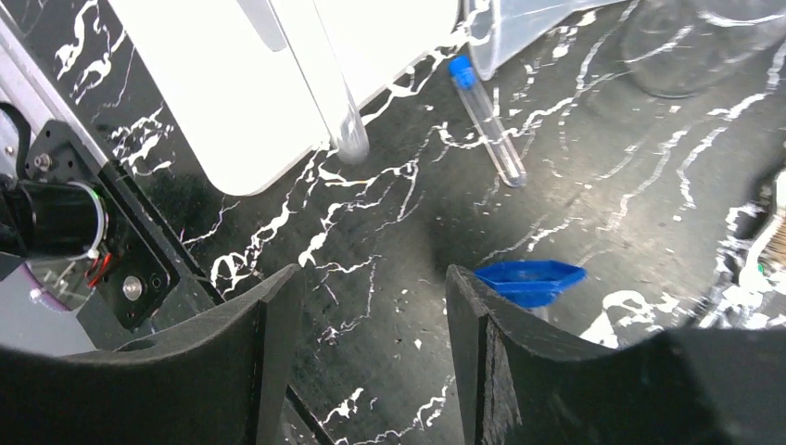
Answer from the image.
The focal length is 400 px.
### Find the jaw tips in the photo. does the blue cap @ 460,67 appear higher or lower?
Higher

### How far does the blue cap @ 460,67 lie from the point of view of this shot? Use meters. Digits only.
0.238

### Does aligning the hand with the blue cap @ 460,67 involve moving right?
Yes

